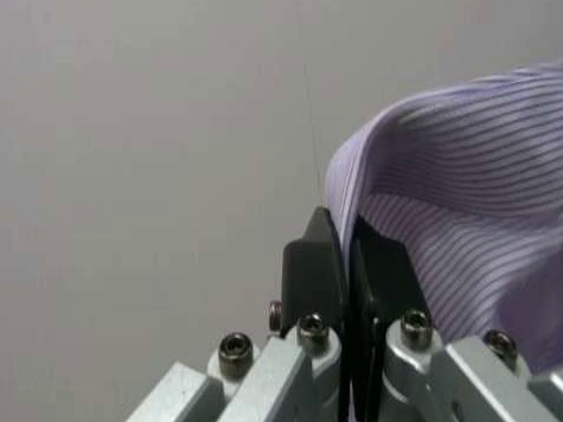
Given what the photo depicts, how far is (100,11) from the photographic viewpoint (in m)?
0.693

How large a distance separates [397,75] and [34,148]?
63.9 centimetres

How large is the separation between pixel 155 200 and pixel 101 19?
0.258 m

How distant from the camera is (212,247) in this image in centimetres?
65.5

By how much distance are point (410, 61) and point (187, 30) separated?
0.412m

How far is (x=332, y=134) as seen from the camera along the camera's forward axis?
0.701 m

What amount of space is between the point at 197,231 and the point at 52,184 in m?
0.242

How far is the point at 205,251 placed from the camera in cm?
65.3

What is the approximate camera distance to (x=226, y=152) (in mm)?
682

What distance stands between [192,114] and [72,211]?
230 millimetres

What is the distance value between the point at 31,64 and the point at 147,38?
0.191 m

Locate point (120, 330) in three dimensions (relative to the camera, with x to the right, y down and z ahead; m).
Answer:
(-0.258, 0.143, 0.623)

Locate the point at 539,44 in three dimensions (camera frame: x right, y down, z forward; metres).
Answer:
(0.515, -0.249, 0.753)

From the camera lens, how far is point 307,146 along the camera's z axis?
69.5 centimetres

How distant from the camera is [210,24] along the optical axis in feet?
2.324

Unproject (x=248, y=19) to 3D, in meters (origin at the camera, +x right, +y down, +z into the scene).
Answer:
(-0.059, -0.260, 0.716)

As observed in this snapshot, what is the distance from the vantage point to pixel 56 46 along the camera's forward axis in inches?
26.73

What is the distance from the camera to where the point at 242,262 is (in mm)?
654
